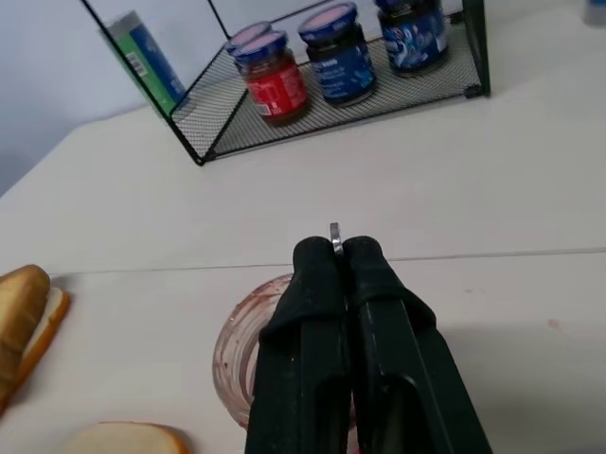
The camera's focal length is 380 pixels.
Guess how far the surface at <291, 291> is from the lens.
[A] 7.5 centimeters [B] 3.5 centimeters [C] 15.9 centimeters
A
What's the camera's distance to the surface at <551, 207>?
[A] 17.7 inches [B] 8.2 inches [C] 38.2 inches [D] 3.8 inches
B
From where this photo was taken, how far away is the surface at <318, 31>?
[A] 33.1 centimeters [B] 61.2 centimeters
A
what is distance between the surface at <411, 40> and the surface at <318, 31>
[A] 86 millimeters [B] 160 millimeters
A
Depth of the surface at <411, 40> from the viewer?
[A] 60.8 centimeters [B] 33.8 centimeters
B
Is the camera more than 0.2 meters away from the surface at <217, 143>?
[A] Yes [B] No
A
